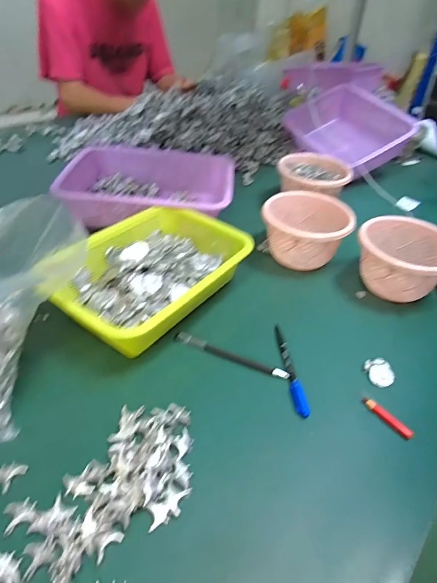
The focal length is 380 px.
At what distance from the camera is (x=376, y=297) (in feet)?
1.895

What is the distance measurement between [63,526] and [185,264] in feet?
1.096

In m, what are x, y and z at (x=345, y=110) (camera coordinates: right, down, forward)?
(0.349, -0.494, 1.009)

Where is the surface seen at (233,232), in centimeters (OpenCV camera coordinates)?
(2.4, -9.0, 57.3)

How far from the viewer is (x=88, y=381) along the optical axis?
1.478 ft

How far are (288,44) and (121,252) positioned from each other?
219.2 centimetres

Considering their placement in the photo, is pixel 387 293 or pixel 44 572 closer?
pixel 44 572

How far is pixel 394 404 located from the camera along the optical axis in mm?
431

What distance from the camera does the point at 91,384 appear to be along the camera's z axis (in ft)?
1.470

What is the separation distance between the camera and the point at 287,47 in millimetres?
2172

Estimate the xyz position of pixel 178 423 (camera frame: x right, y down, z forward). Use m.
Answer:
(-0.042, 0.142, 0.406)

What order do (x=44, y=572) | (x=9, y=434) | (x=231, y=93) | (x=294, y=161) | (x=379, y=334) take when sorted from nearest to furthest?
(x=44, y=572) → (x=9, y=434) → (x=379, y=334) → (x=294, y=161) → (x=231, y=93)

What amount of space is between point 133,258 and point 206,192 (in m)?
0.282

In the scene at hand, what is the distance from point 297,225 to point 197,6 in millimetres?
2069

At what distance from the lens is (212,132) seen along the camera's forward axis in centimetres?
88.7

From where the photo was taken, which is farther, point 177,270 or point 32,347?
point 177,270

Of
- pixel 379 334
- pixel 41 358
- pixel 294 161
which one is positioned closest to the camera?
pixel 41 358

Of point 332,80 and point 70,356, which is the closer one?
point 70,356

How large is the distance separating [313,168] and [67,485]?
0.702 m

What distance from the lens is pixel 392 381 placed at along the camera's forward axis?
0.453m

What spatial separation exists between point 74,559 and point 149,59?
1.363m

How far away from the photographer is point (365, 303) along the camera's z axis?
57.5 centimetres

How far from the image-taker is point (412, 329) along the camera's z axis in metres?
0.523
